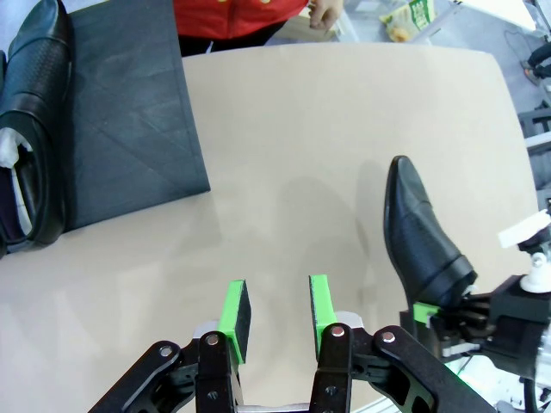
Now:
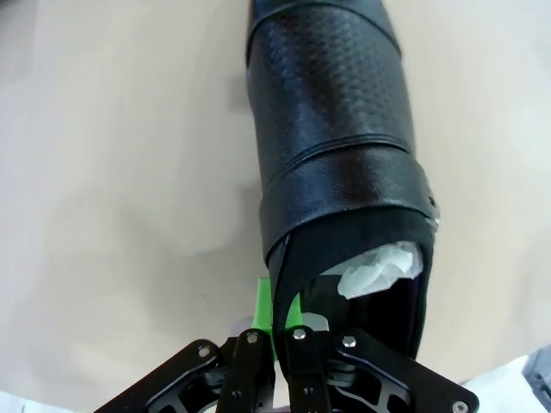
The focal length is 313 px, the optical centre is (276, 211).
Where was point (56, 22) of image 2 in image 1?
[234, 215]
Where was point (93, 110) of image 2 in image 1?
[269, 261]
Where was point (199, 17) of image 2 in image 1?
[311, 213]
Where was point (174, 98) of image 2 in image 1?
[308, 250]
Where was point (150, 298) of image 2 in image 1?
[304, 345]
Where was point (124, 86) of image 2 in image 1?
[284, 248]
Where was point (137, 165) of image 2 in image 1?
[295, 282]
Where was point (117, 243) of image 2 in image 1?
[287, 321]
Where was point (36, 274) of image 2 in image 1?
hidden
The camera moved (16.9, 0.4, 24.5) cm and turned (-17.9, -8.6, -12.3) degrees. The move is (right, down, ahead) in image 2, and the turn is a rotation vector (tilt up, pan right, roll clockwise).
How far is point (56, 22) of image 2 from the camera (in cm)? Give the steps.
Match in image 1: (234, 215)
Lens distortion: too large to triangulate
Depth by eye ≈ 14.5 cm
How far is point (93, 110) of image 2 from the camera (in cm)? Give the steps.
Match in image 1: (269, 261)
Lens distortion: too large to triangulate
Depth by eye ≈ 16.7 cm
